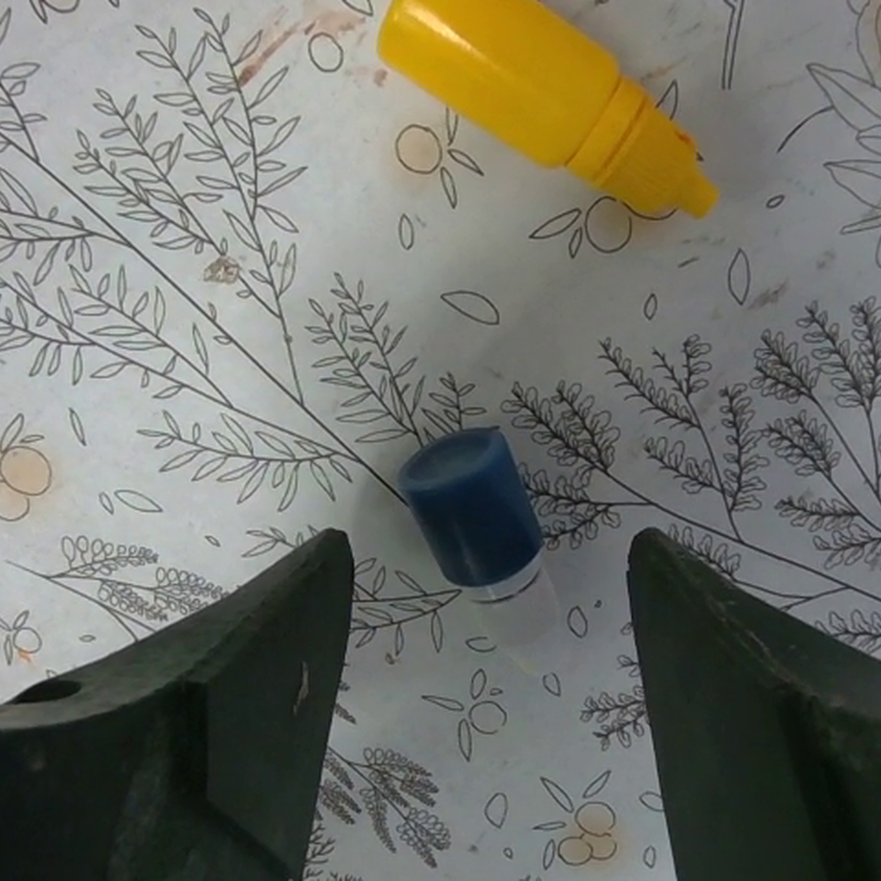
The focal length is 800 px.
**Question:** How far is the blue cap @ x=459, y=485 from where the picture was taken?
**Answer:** Maybe 5.4 inches.

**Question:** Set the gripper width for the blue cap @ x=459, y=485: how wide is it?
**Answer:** roughly 0.8 inches

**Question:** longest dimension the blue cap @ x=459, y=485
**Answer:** Probably 1.1 inches.

